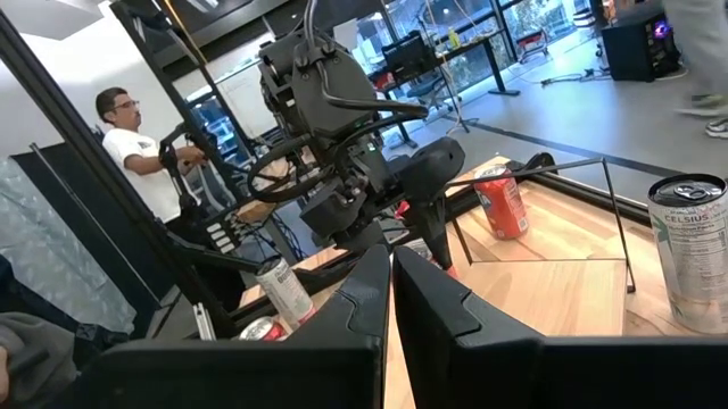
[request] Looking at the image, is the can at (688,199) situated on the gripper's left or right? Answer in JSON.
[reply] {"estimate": "right"}
